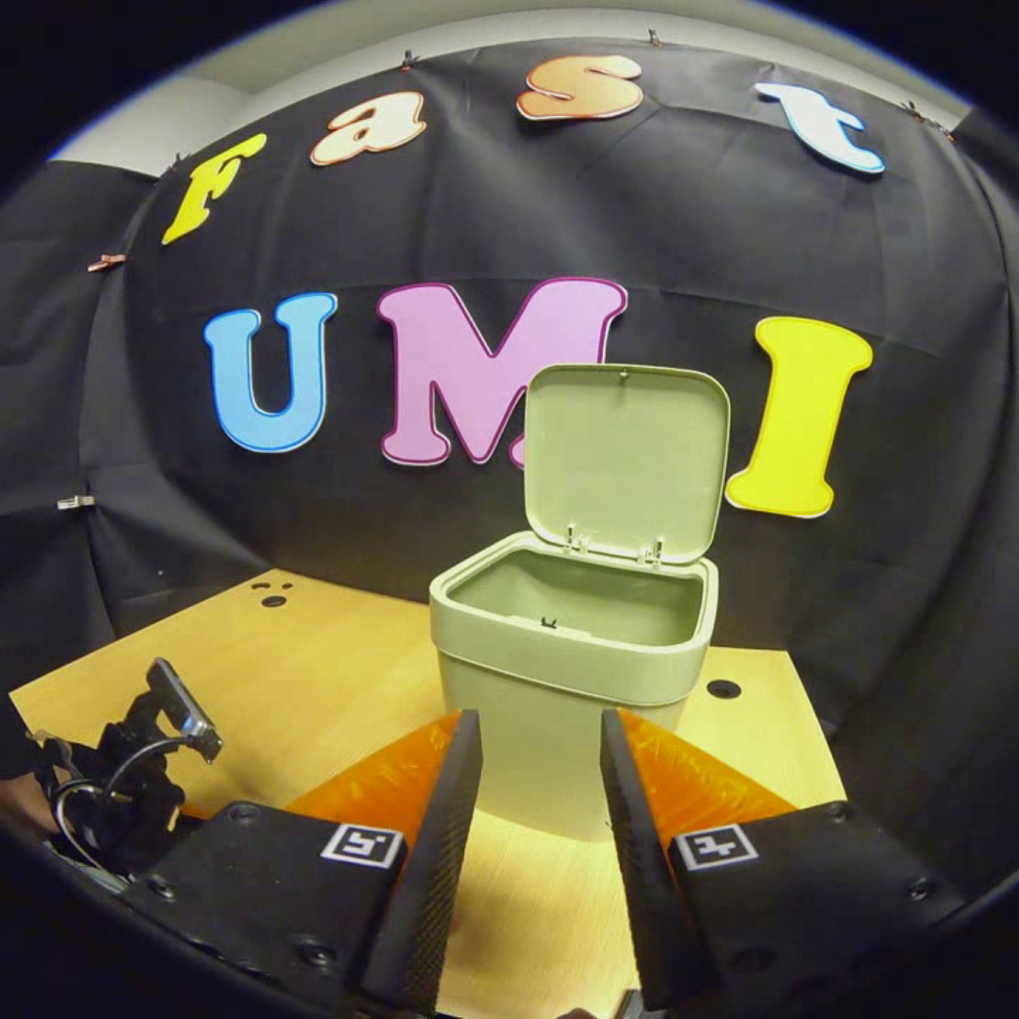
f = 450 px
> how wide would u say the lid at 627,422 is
19.1 centimetres
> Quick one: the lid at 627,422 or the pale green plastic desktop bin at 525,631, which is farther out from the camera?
the lid
